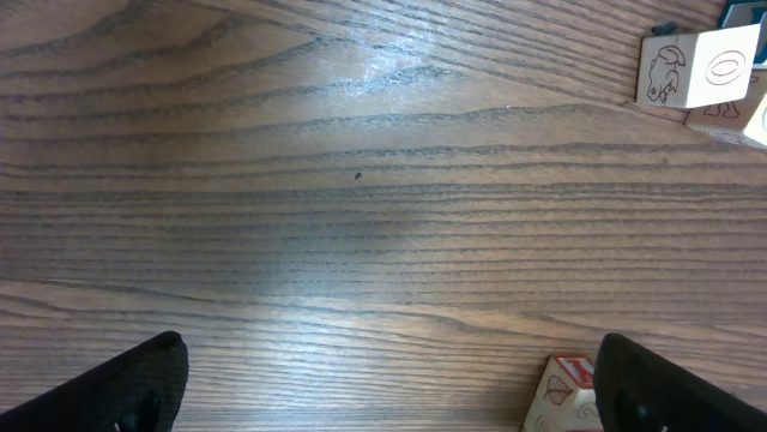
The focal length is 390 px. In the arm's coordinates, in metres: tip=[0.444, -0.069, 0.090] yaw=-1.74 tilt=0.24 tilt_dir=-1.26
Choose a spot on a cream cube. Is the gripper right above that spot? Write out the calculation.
Cream cube: pixel (696, 65)
Going straight down, the gripper lands at: (338, 220)
Offset right in the image: about 0.148 m
Offset up in the image: about 0.071 m
Image right, in the arm's axes = (cos(yaw), sin(yaw)) = (cos(-1.74), sin(-1.74)) = (-0.168, -0.986)
Image up, in the arm's axes = (-sin(yaw), cos(yaw)) = (0.986, -0.168)
Move = offset right * image right + offset up * image up = 0.148 * (-0.168, -0.986) + 0.071 * (0.986, -0.168) = (0.045, -0.158) m
Target = tip + move = (0.444, -0.069) + (0.045, -0.158) = (0.489, -0.227) m
Distance to move = sqrt(0.045^2 + (-0.158)^2) = 0.164 m
Lined up (within 0.02 m)? 0.164 >= 0.02, so no
